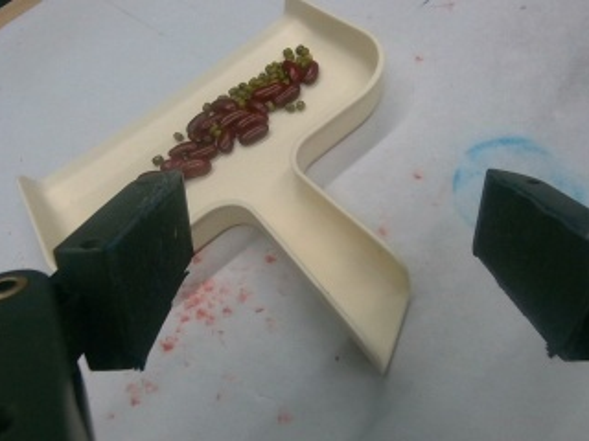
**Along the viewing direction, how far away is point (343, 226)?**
160 millimeters

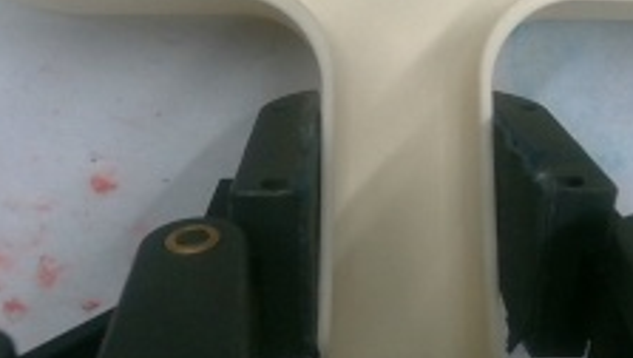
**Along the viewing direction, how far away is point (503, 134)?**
86 millimeters

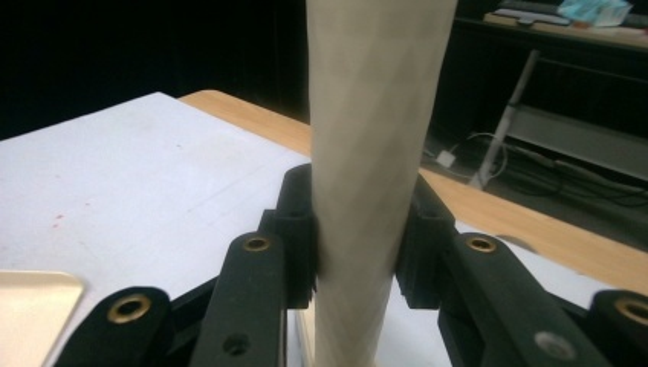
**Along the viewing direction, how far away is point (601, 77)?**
1191 millimeters

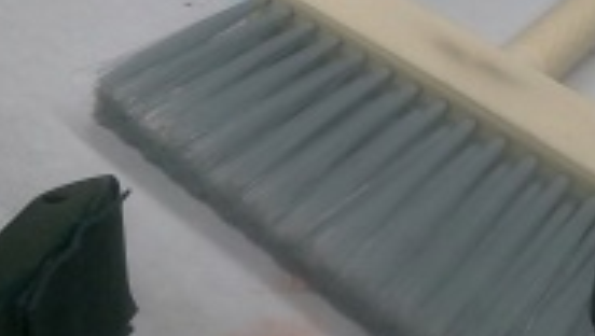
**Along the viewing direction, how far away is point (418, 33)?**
213 millimeters

